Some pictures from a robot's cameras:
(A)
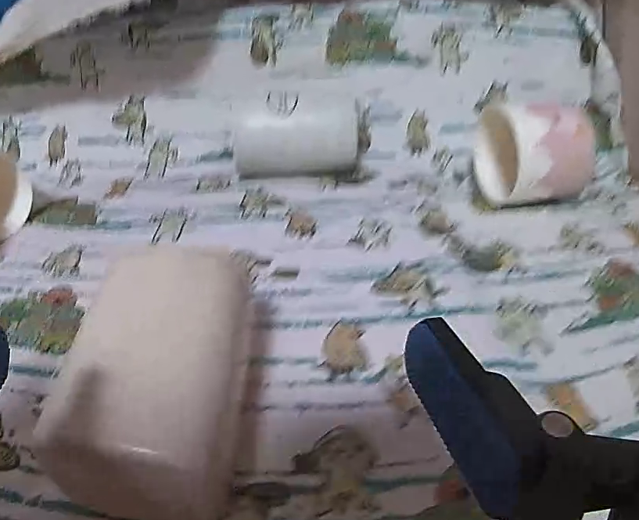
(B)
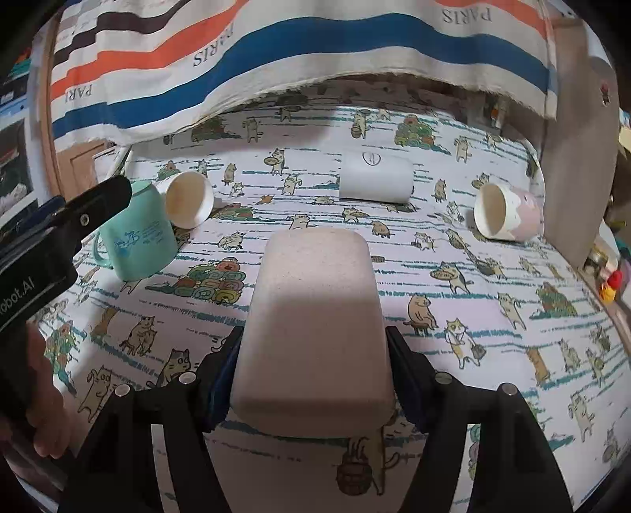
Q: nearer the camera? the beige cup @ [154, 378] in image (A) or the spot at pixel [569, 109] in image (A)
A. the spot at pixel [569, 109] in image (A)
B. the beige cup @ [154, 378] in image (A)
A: B
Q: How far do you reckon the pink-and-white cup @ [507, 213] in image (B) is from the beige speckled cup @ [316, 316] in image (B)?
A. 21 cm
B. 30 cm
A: B
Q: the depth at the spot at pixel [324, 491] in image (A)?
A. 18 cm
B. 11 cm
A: A
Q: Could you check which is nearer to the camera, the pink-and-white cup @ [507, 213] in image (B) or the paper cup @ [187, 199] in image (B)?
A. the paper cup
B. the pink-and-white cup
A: B
